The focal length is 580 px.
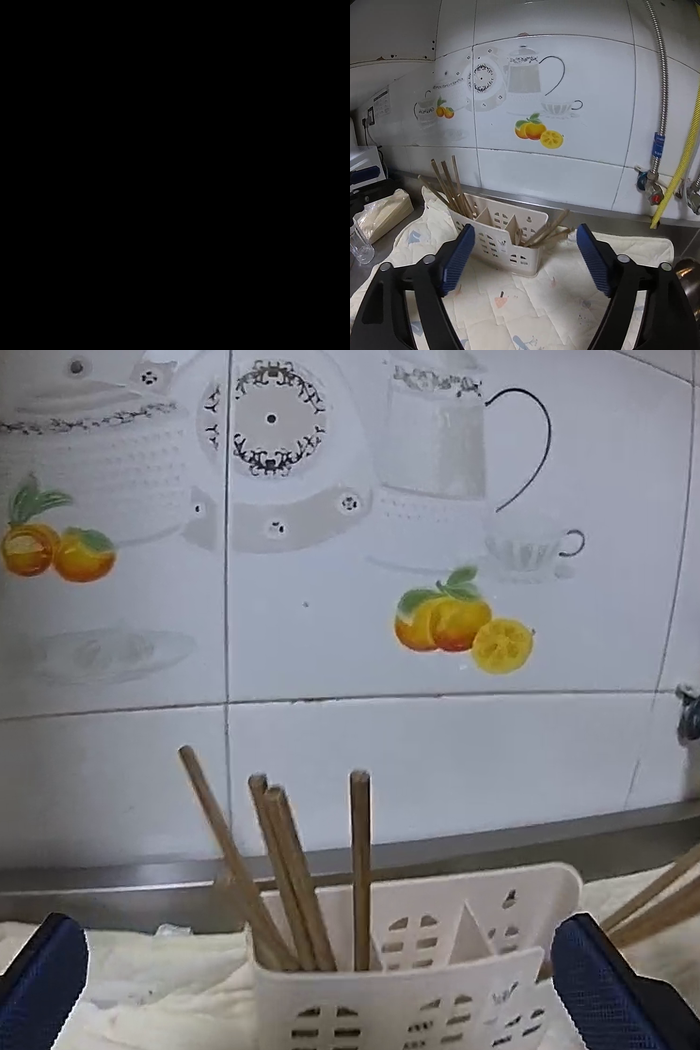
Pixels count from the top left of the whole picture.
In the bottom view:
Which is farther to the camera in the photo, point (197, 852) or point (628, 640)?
point (628, 640)

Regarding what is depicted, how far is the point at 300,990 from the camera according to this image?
0.807 ft

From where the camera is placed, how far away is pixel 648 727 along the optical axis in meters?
0.432

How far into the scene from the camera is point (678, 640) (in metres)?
0.409

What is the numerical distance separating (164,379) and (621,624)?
336 millimetres

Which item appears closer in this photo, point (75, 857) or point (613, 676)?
point (75, 857)

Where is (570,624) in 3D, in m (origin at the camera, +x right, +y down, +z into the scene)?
(0.150, -0.054, 0.376)

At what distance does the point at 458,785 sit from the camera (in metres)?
0.399

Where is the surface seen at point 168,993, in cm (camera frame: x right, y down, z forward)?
(-11.8, 19.2, 33.2)

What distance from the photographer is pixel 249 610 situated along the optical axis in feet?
1.043

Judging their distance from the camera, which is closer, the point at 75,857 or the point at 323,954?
the point at 323,954

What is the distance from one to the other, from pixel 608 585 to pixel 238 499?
254 mm

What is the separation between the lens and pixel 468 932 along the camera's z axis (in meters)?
0.320

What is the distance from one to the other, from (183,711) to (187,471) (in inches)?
5.36

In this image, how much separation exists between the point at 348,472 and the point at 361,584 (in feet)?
0.214

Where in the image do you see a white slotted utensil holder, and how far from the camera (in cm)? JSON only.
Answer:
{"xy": [413, 1000], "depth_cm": 25.8}

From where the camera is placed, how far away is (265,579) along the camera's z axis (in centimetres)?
31.4

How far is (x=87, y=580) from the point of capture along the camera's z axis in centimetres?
28.7
